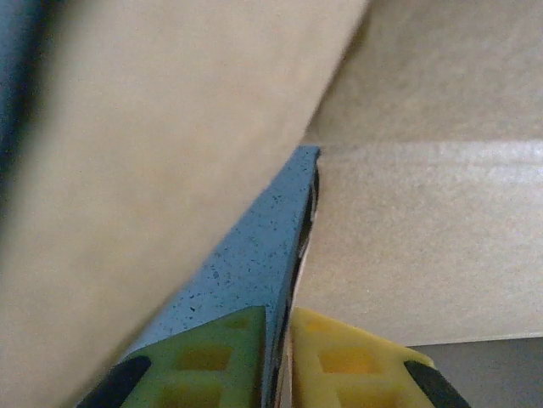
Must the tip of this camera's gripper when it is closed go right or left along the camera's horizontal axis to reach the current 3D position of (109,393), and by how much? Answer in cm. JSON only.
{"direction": "left", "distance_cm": 2.8}

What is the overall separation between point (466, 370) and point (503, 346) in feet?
0.118

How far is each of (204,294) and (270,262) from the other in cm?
5.3

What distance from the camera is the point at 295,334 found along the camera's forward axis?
7.4 cm

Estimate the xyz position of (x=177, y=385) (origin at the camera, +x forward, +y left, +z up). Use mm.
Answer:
(58, 16, -32)

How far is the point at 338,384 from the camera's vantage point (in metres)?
0.057

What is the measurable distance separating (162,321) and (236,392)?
0.192 metres

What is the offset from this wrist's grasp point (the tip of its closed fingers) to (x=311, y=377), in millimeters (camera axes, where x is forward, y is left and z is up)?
(-36, -6, 4)

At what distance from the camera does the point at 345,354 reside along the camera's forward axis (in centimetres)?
6.9

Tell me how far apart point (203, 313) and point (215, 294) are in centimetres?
1.5

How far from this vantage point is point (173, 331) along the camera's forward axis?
225mm

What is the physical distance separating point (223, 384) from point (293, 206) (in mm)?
213

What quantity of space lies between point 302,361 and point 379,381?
0.047ft

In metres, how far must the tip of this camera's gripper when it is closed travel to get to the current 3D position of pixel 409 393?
0.045

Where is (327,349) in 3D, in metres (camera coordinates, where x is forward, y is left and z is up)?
(0.069, -0.012, -0.030)

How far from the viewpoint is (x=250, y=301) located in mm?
237

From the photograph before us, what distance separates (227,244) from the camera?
9.84 inches

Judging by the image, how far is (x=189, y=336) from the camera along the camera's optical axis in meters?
0.072

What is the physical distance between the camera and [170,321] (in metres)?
0.227

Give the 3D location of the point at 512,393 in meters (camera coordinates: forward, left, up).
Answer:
(0.232, -0.170, -0.134)

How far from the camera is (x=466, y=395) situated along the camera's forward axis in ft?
0.752
